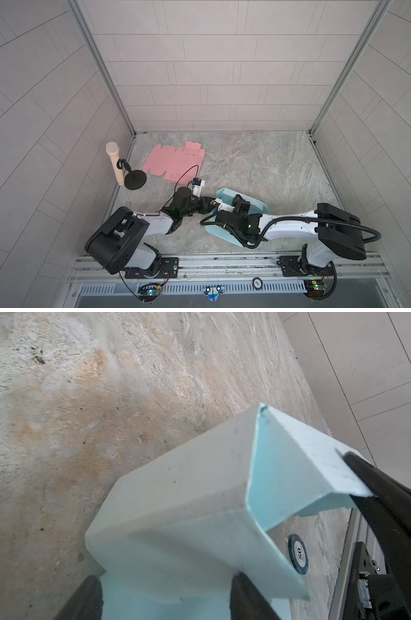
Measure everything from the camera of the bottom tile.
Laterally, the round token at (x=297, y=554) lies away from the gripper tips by fifteen centimetres right.
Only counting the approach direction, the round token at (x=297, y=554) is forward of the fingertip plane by fifteen centimetres.
